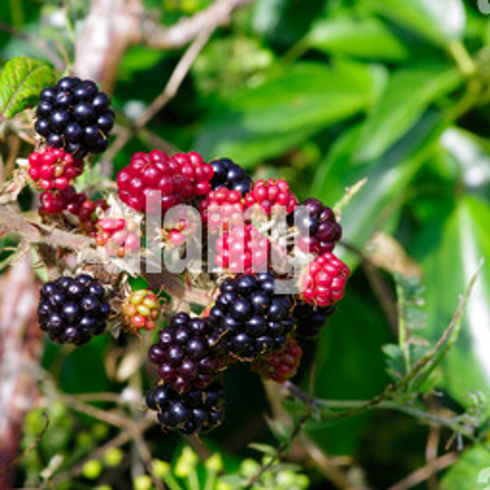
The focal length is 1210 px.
Q: Camera distance of the ripe black blackberry at (250, 316)? I need it in inches.
A: 9.9 inches
Q: How far off is the unripe red blackberry at (164, 179) from whoever took this picture? I need it in inches.
A: 10.2 inches
Q: How far away does the point at (60, 319) sit from the point where this was shot? I need it in inches.
A: 10.2 inches
Q: The point at (37, 396) — depth? I need it in inches.
A: 15.3 inches
Q: Between the ripe black blackberry at (250, 316) and the unripe red blackberry at (164, 179), what's the distance? I need it in inches.
A: 1.4 inches
Q: How far is the point at (323, 237) from where the picture was taken? I need it in inches.
A: 10.5 inches
Q: how far is the point at (37, 396) from the point at (323, 237) in real life
I need it in inches.
A: 6.0 inches
Q: In this picture, how far from the camera is the point at (262, 287)? I need it in inches.
A: 10.0 inches
